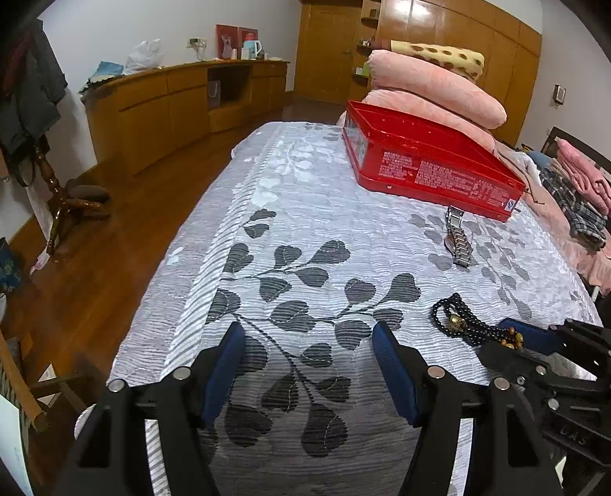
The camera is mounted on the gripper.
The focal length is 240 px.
More than 30 cm between the camera and the watch seen at (457, 237)? (Y/N) N.
Relative to the camera, is pixel (284, 153) farther off than the leaf-patterned bedspread seen at (292, 213)? (Y/N) Y.
the depth at the red tin seen at (427, 166) in cm? A rough figure will do. Digits only. 23
